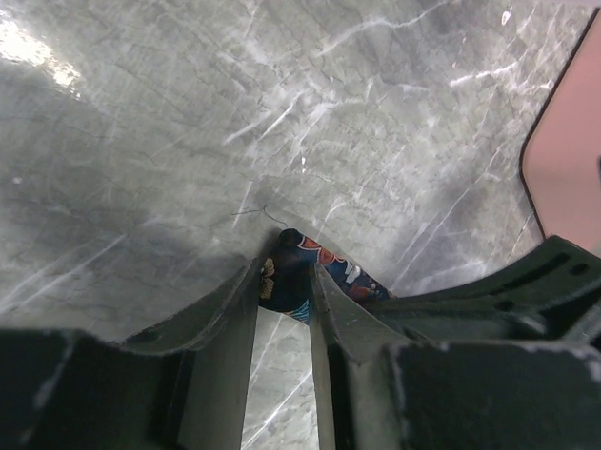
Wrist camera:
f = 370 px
Measured from the camera, is the point at <264, 83> farther than the point at <105, 149>? yes
Can you measure the point at <264, 83> to the point at <194, 137> in centimeters? Round it. about 4 cm
please estimate depth for the point at <194, 137>
Give it in centimeters. Round it. about 13 cm
Please report the distance between the lens and the point at <594, 185>. Give it in centimeters. Round it. about 26 cm
Work out how far the point at <575, 274> is from the point at <192, 141>. Give it in centimeters. Round it. about 17 cm
